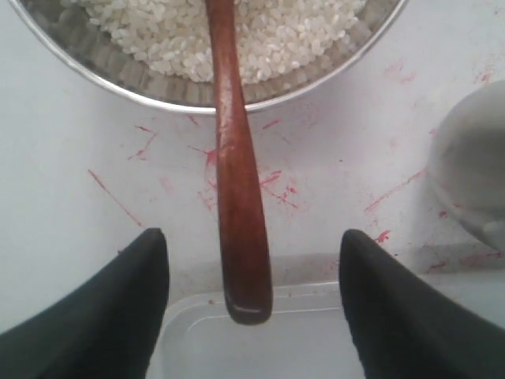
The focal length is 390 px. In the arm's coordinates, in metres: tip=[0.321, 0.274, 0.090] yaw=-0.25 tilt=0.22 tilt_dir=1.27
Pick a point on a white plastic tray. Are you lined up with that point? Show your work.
White plastic tray: at (237, 347)
Where the gripper would land: (249, 275)
Offset right in the picture: about -0.003 m
Offset up in the picture: about -0.074 m
Picture right, in the arm's axes = (cos(yaw), sin(yaw)) = (cos(-0.25), sin(-0.25)) = (0.969, -0.247)
Picture up, in the arm's axes = (-sin(yaw), cos(yaw)) = (0.247, 0.969)
Move = offset right * picture right + offset up * picture up = -0.003 * (0.969, -0.247) + (-0.074) * (0.247, 0.969) = (-0.021, -0.071) m
Target = tip + move = (0.321, 0.274) + (-0.021, -0.071) = (0.300, 0.203) m
Distance to move = sqrt((-0.021)^2 + (-0.071)^2) = 0.074 m
Lined up (within 0.02 m)? 0.074 >= 0.02, so no
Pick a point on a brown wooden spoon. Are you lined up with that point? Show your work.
Brown wooden spoon: at (237, 181)
Where the gripper would land: (249, 275)
Offset right in the picture: about -0.004 m
Offset up in the picture: about 0.029 m
Picture right, in the arm's axes = (cos(yaw), sin(yaw)) = (cos(-0.25), sin(-0.25)) = (0.969, -0.247)
Picture up, in the arm's axes = (-sin(yaw), cos(yaw)) = (0.247, 0.969)
Move = offset right * picture right + offset up * picture up = -0.004 * (0.969, -0.247) + 0.029 * (0.247, 0.969) = (0.003, 0.029) m
Target = tip + move = (0.321, 0.274) + (0.003, 0.029) = (0.324, 0.303) m
Distance to move = sqrt(0.003^2 + 0.029^2) = 0.029 m
Lined up (within 0.02 m)? 0.029 >= 0.02, so no
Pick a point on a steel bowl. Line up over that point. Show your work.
Steel bowl: at (95, 59)
Where the gripper would land: (249, 275)
Offset right in the picture: about -0.052 m
Offset up in the picture: about 0.065 m
Picture right, in the arm's axes = (cos(yaw), sin(yaw)) = (cos(-0.25), sin(-0.25)) = (0.969, -0.247)
Picture up, in the arm's axes = (-sin(yaw), cos(yaw)) = (0.247, 0.969)
Move = offset right * picture right + offset up * picture up = -0.052 * (0.969, -0.247) + 0.065 * (0.247, 0.969) = (-0.034, 0.076) m
Target = tip + move = (0.321, 0.274) + (-0.034, 0.076) = (0.287, 0.350) m
Distance to move = sqrt((-0.034)^2 + 0.076^2) = 0.083 m
Lined up before moving (within 0.02 m)? 0.083 >= 0.02, so no
